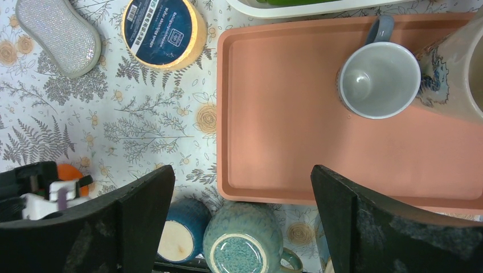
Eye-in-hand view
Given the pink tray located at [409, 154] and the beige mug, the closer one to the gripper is the beige mug.
